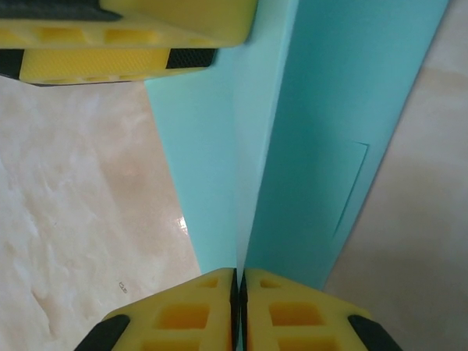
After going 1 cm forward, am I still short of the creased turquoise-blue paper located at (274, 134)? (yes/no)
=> Yes.
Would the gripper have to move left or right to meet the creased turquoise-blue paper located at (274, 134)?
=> right
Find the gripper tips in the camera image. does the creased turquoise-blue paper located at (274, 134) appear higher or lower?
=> Higher.
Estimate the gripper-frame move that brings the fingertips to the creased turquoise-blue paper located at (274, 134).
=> Right by 1.1 cm / up by 4.0 cm / forward by 2.2 cm.
